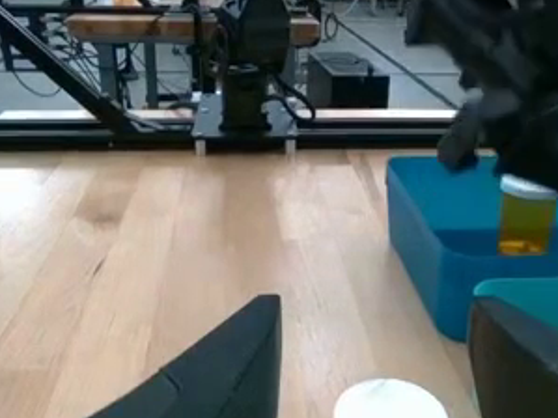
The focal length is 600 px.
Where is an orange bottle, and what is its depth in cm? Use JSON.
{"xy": [527, 215], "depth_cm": 45.3}
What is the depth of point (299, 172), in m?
0.62
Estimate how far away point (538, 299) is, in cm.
33.7
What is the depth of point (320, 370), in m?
0.35
